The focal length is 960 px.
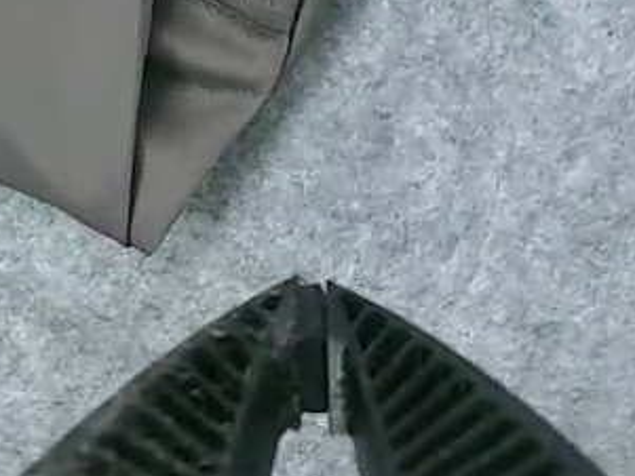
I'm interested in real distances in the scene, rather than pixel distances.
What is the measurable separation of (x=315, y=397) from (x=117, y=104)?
0.326ft

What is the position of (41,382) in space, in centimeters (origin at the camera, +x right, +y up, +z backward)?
(-6.5, -3.4, -23.7)

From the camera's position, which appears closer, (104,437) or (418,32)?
(104,437)

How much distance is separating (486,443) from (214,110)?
0.127 m

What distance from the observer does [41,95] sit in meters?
0.205

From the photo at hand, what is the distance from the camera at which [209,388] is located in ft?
0.359

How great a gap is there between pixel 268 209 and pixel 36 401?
0.241 ft

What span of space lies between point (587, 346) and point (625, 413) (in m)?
0.023

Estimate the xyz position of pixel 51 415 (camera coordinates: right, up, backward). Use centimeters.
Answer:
(-6.4, -4.3, -24.1)

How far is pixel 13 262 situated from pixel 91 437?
135 millimetres

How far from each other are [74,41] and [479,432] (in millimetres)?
134

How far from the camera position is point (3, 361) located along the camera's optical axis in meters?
0.235

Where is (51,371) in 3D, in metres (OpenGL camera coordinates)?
(-0.063, -0.032, -0.236)

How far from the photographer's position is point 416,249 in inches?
8.97

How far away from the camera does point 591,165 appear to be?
22.1 cm

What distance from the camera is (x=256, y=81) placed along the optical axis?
0.209 metres

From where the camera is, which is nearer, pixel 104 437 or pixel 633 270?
pixel 104 437

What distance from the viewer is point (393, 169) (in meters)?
0.221

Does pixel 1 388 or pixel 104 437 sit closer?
pixel 104 437

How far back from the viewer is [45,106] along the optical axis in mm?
206

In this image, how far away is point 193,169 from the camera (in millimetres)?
213
